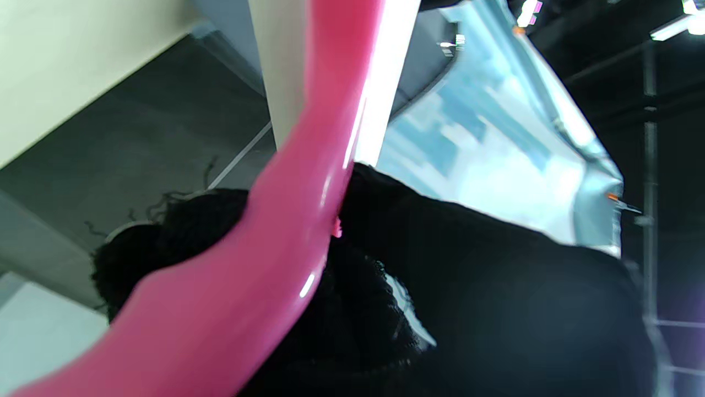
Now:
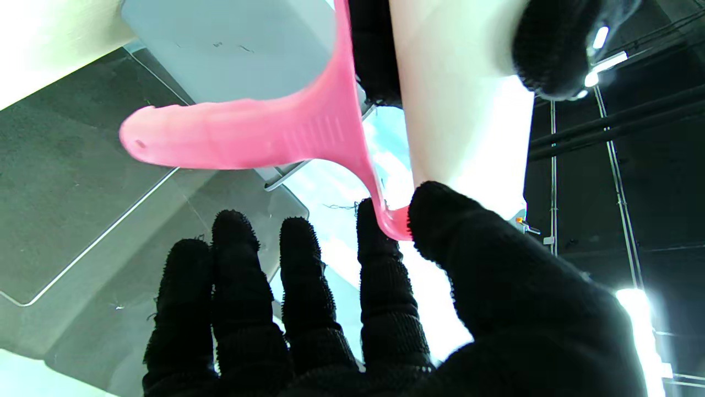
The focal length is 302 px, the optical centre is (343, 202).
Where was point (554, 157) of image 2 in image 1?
[650, 123]
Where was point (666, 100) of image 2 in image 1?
out of view
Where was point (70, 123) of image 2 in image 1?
[151, 110]
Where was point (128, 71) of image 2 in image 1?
[198, 57]
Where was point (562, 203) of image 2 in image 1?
[660, 176]
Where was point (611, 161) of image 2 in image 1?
out of view
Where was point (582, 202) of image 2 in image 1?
[688, 175]
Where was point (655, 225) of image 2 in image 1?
out of view
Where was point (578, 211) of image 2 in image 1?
[682, 186]
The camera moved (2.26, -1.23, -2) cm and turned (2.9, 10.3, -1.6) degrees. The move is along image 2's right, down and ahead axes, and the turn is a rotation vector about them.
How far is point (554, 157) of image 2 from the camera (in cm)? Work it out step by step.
In image 1: (650, 123)
Lens distortion: small
With the camera's turn undone = (650, 123) rotated by (-2.9, -10.3, 1.6) degrees = (555, 156)
Parallax in x = 555 - 554 = 1 px, too small to triangulate
Estimated depth ~ 288.9 cm
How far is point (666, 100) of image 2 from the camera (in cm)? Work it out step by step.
In image 1: out of view, so can't triangulate
Estimated depth ~ 238.5 cm
